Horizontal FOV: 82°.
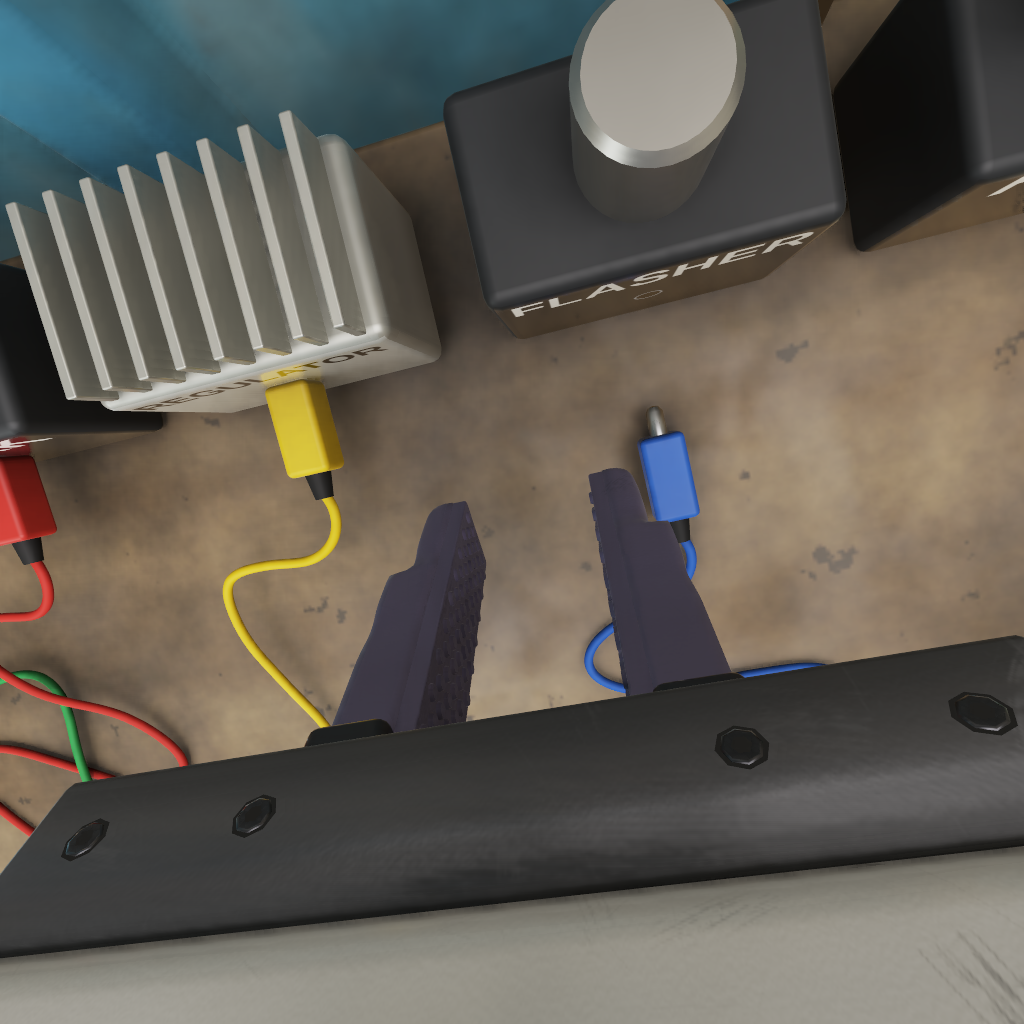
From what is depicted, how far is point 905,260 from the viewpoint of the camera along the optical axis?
18.2cm

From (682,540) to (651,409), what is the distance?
4.4 centimetres

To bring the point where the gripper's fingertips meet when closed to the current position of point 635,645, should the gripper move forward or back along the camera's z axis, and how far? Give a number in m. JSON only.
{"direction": "back", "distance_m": 0.063}

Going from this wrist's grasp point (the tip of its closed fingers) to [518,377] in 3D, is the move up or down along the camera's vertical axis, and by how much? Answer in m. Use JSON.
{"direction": "up", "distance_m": 0.048}

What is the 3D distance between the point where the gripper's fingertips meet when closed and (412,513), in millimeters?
74

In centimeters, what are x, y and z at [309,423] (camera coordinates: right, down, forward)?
(-6.0, -2.6, 17.5)

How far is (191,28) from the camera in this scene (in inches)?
7.96

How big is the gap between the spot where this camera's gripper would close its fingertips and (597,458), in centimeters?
5.9

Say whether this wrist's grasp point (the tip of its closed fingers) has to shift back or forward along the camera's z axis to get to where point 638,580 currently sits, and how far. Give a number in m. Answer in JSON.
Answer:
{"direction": "back", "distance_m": 0.051}

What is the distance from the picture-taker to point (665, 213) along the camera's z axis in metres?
0.131

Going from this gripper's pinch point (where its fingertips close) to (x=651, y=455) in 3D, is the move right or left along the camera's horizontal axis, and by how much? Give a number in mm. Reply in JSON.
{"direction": "right", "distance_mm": 38}

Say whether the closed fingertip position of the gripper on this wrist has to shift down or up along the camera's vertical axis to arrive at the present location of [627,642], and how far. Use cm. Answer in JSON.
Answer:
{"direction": "down", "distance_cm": 1.8}

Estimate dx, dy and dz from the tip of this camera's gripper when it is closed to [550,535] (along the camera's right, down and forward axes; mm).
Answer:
(8, 6, 56)

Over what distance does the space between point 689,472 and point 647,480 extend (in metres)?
0.013

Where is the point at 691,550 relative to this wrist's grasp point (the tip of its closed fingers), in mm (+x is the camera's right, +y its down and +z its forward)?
(53, 11, 42)

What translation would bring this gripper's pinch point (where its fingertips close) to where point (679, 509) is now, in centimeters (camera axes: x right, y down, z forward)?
(4.7, -0.3, 3.6)

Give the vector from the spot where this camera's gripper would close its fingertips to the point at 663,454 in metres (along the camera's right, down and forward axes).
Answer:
(0.042, -0.020, 0.033)

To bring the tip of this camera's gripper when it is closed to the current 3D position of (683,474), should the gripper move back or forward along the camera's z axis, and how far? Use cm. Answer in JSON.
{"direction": "forward", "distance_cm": 3.4}

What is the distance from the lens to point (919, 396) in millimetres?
187

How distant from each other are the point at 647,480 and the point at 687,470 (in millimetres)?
13
